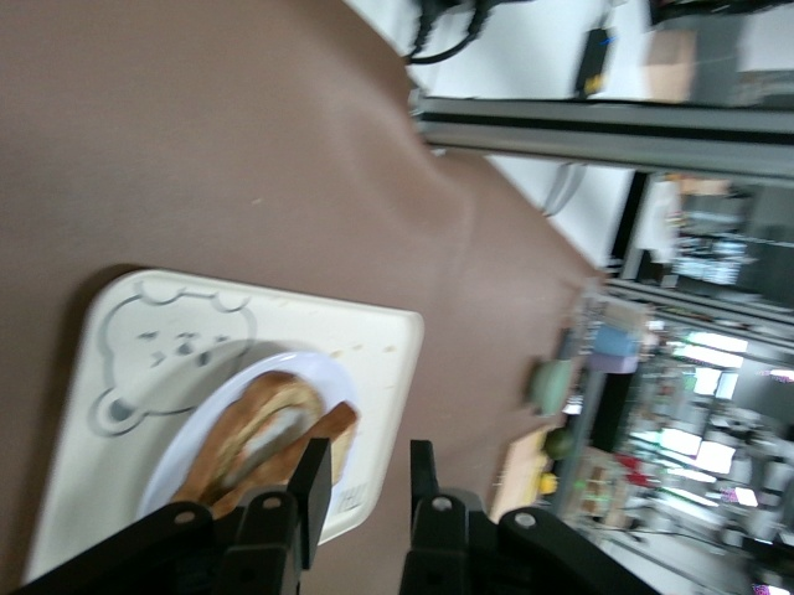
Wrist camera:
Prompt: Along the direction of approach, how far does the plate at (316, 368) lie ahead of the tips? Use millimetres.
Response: 265

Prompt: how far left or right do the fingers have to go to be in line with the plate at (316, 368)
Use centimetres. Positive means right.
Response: -6.5

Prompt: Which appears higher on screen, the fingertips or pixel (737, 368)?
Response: pixel (737, 368)

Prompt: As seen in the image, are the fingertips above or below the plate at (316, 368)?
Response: below

